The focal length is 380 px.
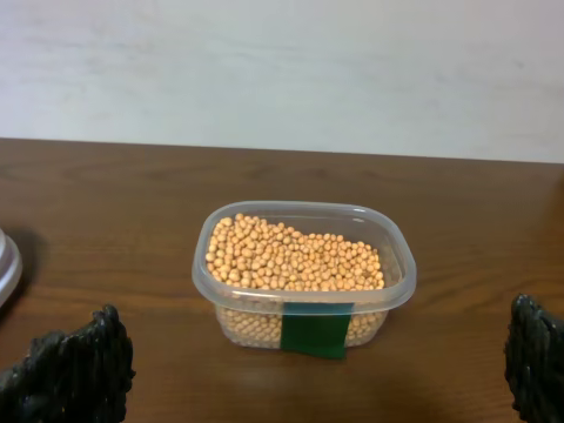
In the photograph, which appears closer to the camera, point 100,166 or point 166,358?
point 166,358

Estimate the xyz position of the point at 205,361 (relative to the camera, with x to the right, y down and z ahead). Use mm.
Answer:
(-55, 108, 279)

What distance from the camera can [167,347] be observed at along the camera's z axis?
0.946 ft

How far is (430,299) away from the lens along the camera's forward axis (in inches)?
13.42

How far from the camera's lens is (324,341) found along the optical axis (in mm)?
274

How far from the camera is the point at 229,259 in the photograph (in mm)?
267

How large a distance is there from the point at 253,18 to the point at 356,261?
0.388 metres

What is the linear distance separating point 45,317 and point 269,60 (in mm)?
417

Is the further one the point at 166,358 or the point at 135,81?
the point at 135,81

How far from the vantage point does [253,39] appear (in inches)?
20.97

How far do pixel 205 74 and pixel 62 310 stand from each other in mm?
370

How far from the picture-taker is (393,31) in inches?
20.93

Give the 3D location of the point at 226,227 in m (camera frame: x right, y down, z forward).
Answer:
(-0.042, 0.012, 0.295)

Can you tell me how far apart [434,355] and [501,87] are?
1.578 ft

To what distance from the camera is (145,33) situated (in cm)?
52.6

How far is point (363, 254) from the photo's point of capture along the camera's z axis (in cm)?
30.5

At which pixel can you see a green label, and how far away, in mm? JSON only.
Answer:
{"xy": [314, 327], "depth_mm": 261}

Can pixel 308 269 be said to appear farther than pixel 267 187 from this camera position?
No
